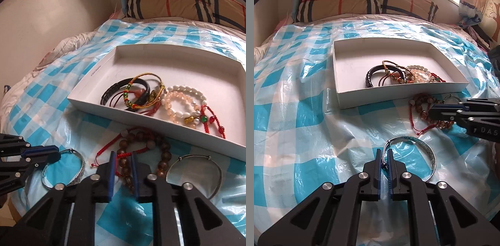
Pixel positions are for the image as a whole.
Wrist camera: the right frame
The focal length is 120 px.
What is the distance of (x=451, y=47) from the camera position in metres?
0.36

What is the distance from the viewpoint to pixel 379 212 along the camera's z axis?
8.7cm

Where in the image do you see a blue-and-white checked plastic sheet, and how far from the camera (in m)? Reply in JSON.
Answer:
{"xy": [288, 113], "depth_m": 0.149}

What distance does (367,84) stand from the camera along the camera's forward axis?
0.593 feet

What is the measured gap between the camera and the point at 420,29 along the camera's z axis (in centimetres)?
49.7

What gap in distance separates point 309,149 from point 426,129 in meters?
0.16

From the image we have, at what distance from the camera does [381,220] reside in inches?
3.20

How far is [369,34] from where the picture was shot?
1.104ft

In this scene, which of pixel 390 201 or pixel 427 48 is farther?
pixel 427 48

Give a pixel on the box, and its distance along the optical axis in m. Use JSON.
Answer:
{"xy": [402, 93], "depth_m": 0.173}

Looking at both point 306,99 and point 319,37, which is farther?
point 319,37

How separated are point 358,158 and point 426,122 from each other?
0.12m

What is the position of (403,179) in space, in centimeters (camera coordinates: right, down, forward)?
(1.8, 4.0, 7.4)

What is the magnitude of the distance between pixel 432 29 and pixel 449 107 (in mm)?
776

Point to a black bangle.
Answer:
(370, 75)

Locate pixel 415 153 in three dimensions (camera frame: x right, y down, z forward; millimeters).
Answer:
(45, 37, 131)

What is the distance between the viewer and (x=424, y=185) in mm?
67

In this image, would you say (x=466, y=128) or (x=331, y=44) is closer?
(x=466, y=128)

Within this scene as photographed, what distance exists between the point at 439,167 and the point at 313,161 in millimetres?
148

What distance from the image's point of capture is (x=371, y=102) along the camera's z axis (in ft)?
0.57

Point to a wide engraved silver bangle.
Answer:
(428,151)
